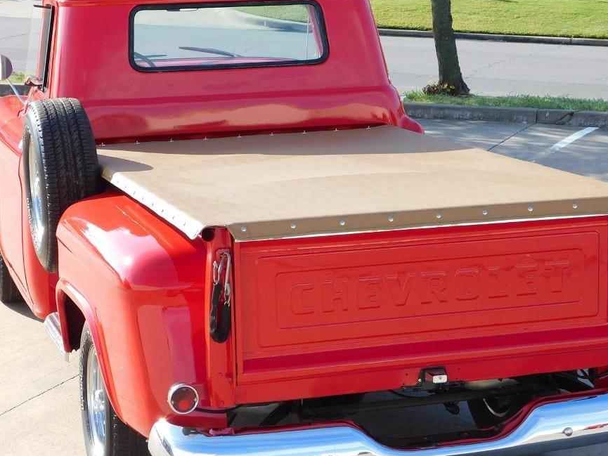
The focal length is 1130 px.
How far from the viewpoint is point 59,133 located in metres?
4.73

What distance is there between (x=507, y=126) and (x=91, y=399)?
28.1 ft

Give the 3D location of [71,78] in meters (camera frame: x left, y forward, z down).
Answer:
(1.16, 5.59, -0.74)

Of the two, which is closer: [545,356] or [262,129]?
[545,356]

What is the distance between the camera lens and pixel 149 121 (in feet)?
18.6

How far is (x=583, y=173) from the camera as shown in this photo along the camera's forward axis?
31.7 ft

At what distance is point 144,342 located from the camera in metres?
3.86

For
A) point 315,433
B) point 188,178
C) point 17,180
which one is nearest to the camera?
point 315,433

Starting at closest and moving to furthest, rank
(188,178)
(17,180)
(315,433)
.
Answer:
(315,433)
(188,178)
(17,180)

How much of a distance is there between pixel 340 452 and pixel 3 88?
39.4 ft

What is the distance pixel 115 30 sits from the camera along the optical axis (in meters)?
5.67

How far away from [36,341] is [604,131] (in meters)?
7.64

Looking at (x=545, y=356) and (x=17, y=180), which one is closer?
(x=545, y=356)

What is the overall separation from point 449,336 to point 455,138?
7.68 metres

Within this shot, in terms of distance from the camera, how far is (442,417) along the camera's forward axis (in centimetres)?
537

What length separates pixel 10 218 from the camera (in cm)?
579

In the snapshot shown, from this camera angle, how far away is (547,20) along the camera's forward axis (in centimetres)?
2241

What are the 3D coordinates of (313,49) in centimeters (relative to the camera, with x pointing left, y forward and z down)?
(-5, 605, -96)

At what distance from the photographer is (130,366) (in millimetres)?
3945

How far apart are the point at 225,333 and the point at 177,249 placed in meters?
0.38

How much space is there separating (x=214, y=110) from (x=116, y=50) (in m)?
0.58

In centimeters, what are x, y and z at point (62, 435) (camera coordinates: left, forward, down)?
(110, 514, 95)
